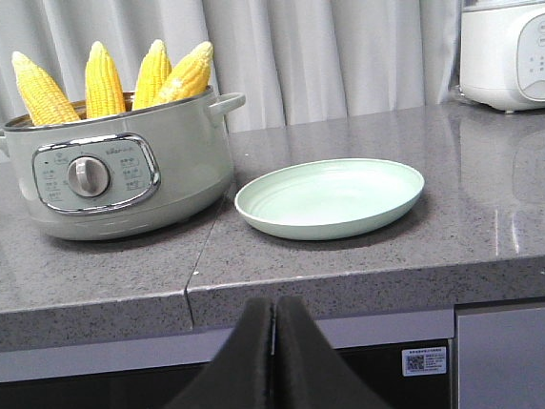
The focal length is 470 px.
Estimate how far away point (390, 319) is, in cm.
41.8
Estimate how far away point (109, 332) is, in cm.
42.0
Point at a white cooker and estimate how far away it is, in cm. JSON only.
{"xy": [522, 53], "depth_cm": 71.9}
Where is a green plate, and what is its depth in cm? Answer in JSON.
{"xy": [332, 196], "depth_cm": 53.5}
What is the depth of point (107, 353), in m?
0.442
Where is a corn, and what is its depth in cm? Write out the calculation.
Pixel: (104, 79)
Edge pixels: (85, 80), (119, 78)
Size in the image = √((119 - 85)² + (80 - 78)²) = 34 px
True size ≈ 4.3 cm
Distance from the camera = focal length × true size / size in the image = 470 × 4.3 / 34 = 59.4 cm
